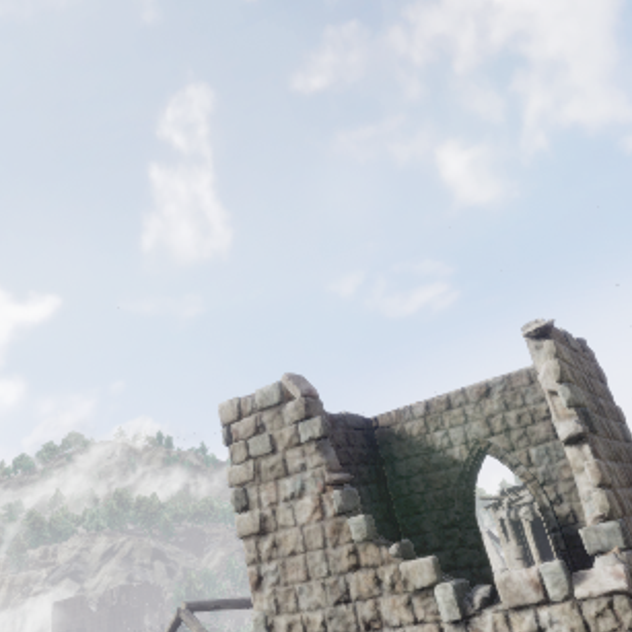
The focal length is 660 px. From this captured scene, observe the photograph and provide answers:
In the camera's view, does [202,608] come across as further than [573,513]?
Yes

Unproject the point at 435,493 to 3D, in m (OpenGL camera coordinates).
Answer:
(2.69, -4.13, -16.62)

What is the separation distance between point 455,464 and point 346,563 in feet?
19.0

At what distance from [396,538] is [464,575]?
1634 millimetres

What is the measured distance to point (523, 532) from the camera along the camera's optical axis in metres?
31.1

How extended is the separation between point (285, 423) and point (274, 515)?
5.18 feet

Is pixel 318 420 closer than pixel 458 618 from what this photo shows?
No

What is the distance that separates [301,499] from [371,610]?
199 centimetres

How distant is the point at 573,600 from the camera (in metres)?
9.66

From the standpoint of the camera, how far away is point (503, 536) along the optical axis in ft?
107

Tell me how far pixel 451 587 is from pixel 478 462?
244 inches

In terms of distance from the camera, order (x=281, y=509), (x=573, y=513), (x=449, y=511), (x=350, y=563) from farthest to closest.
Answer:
(x=449, y=511) > (x=573, y=513) > (x=281, y=509) > (x=350, y=563)

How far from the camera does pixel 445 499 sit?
16.5m

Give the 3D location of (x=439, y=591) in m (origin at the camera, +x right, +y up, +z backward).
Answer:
(1.71, -3.98, -10.47)

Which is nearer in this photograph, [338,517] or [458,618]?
[458,618]

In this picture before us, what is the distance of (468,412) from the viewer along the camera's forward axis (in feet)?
54.2

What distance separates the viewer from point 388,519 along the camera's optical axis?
16.6 m

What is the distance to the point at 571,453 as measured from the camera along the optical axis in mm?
11418

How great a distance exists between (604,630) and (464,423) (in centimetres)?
725

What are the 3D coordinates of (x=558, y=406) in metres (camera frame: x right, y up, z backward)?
(3.97, -1.48, -11.74)

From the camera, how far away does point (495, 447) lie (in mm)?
15980

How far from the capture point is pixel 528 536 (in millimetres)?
28985

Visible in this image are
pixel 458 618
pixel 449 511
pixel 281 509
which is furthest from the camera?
pixel 449 511
